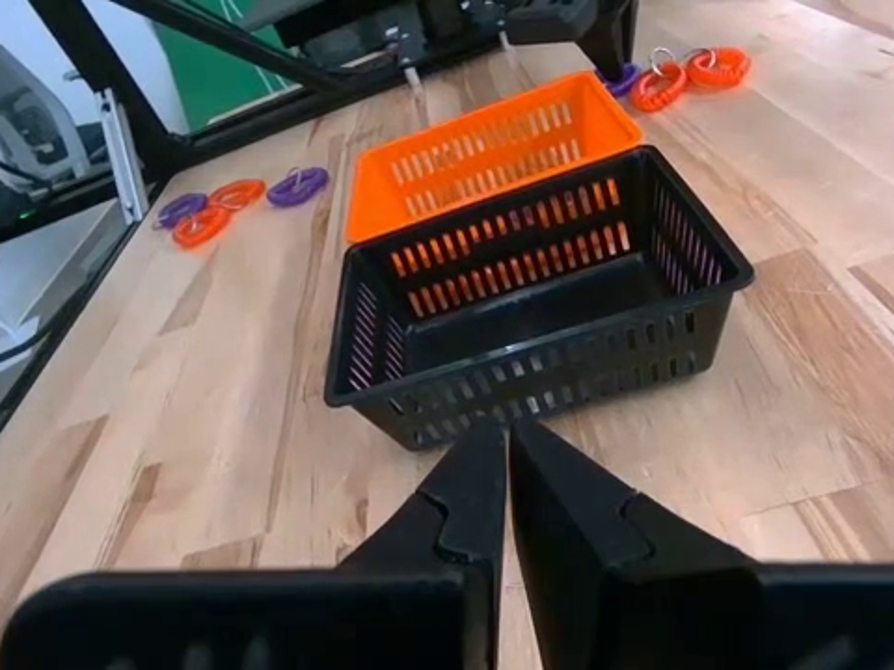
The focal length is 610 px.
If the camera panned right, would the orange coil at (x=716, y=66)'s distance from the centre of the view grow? No
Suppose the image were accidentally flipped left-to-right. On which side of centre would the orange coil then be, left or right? Left
